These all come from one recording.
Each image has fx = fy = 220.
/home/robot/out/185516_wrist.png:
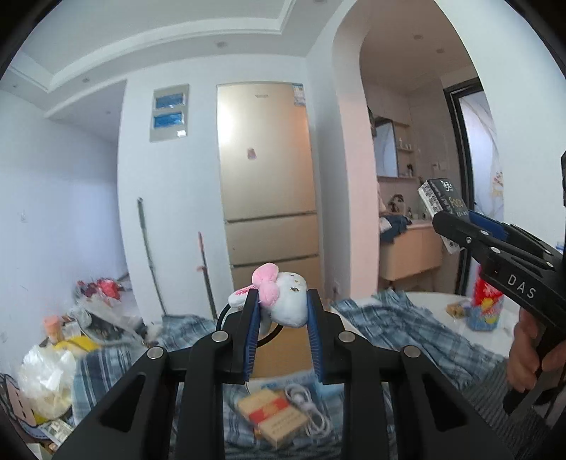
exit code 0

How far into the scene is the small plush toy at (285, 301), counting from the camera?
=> around 109 millimetres
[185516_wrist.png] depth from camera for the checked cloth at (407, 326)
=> around 409 millimetres
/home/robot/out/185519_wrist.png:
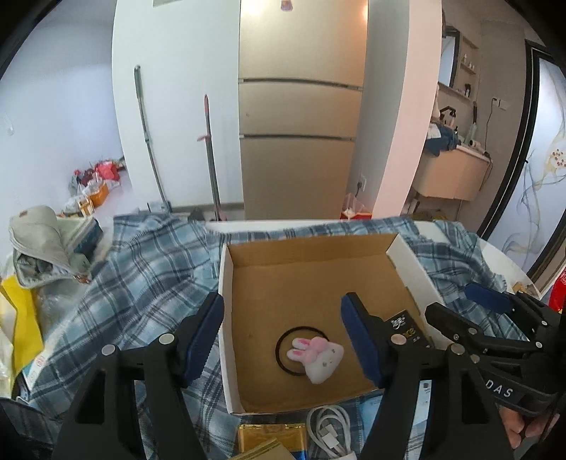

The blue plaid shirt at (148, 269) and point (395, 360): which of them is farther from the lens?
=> the blue plaid shirt at (148, 269)
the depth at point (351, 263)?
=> around 289 millimetres
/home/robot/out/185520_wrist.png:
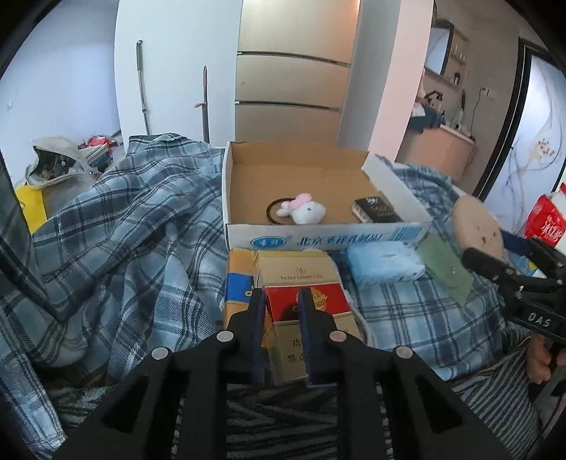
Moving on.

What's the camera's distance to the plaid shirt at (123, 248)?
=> around 159 millimetres
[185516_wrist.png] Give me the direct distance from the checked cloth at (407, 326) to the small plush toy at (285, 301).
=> around 445 millimetres
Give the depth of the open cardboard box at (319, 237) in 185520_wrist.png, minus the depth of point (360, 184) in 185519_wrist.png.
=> -1175 millimetres
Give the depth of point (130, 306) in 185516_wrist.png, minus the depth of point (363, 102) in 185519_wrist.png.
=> 930 millimetres
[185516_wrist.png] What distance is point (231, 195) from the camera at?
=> around 1118 millimetres
